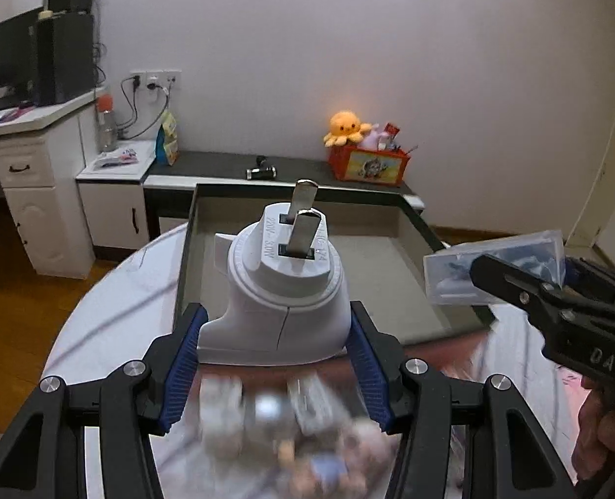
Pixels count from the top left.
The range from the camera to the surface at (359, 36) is 1100 millimeters.
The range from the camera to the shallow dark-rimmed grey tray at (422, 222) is 367 millimeters.
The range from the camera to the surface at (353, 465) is 159 millimeters.
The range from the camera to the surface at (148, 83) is 1058 millimeters.
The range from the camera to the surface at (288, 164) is 1345 millimeters.
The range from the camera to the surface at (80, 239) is 1011 millimeters.
